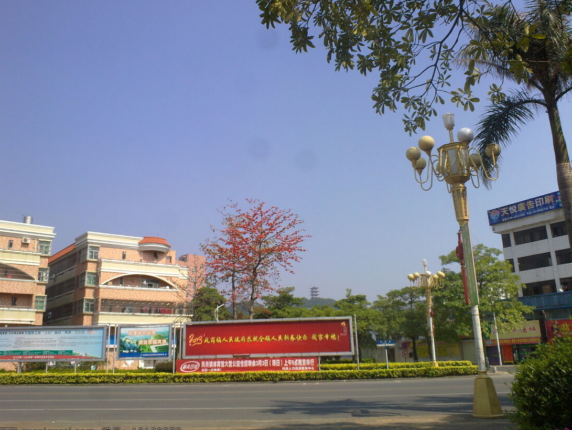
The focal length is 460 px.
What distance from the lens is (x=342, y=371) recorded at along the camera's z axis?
2282 cm

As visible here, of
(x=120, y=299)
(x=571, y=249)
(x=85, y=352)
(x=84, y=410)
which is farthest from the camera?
(x=120, y=299)

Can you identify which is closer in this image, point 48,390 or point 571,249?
point 571,249

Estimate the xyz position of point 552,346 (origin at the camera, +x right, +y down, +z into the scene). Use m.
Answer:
(3.02, 1.49, 5.24)

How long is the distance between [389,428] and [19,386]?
855 inches

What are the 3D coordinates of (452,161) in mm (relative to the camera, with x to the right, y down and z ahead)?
(3725, -1189, 10272)

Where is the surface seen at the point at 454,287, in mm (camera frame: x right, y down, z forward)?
(11632, 5001, 31819)

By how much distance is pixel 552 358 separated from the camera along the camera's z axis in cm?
481

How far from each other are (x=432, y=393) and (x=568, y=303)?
2481 cm

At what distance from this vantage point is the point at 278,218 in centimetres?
2860

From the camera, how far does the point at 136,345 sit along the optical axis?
24284mm

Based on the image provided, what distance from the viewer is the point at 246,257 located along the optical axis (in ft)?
91.4

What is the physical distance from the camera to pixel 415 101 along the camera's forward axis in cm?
747

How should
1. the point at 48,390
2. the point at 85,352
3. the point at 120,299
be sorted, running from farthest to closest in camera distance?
the point at 120,299 > the point at 85,352 > the point at 48,390

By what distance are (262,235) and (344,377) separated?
382 inches

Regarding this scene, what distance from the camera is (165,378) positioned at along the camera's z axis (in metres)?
23.1

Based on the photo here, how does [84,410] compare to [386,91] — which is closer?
[386,91]

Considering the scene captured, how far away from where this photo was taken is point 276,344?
23.3 m

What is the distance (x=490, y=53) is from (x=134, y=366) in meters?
35.1

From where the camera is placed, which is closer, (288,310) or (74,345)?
(74,345)

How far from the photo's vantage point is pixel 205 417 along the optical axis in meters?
10.7

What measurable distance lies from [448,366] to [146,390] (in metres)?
14.0

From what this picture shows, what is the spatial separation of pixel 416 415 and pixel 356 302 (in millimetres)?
37093
